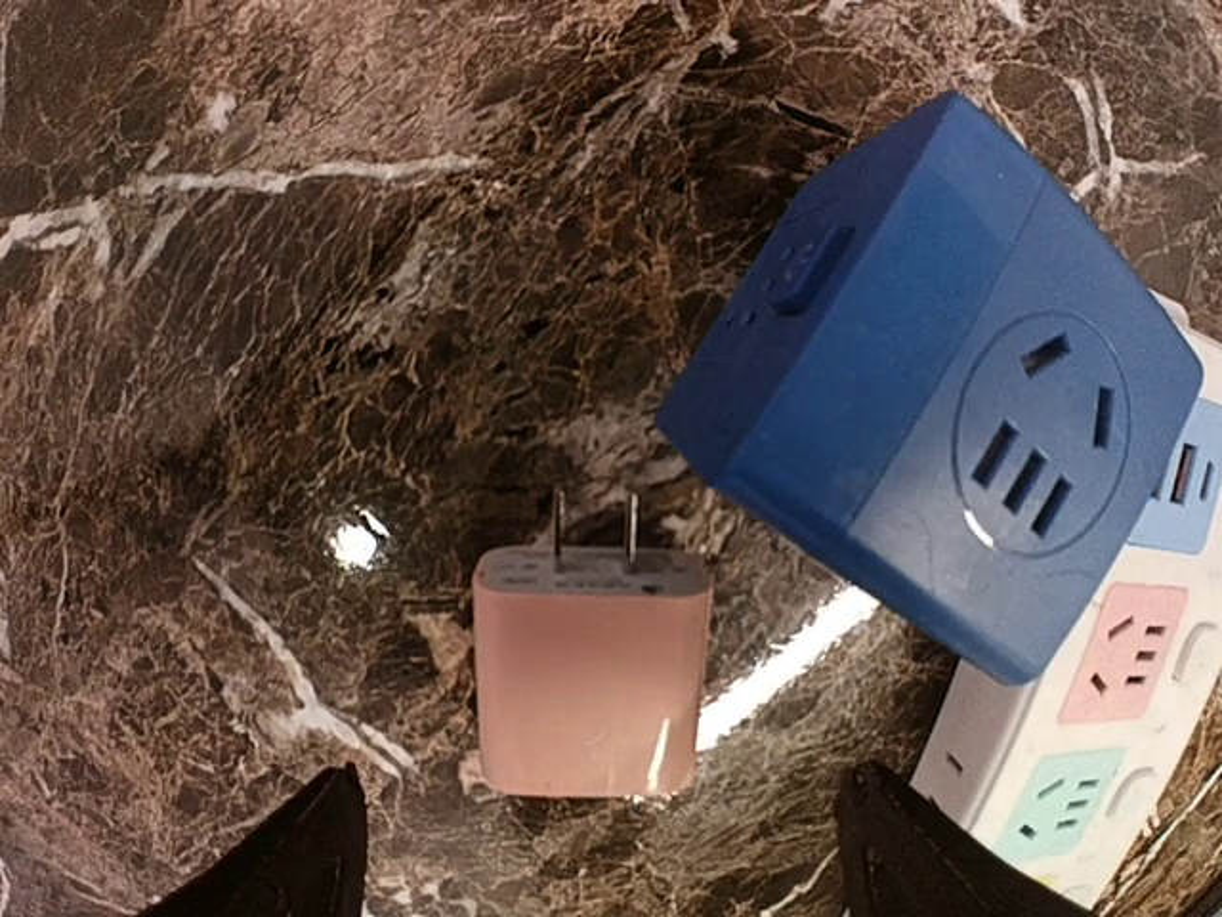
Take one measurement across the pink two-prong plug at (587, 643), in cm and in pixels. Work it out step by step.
Real size ≈ 4.0 cm
Opposite edges: (474, 643), (707, 643)
Apparent size = 707 − 474 = 233 px
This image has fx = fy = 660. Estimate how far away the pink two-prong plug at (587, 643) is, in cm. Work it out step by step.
Distance = focal length × real size ÷ apparent size = 660 × 4.0 ÷ 233 = 11.3 cm
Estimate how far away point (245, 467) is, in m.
0.126
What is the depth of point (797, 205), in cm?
11.0
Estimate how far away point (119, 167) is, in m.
0.113
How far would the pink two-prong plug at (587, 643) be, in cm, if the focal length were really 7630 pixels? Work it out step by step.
Distance = focal length × real size ÷ apparent size = 7630 × 4.0 ÷ 233 = 131.0 cm
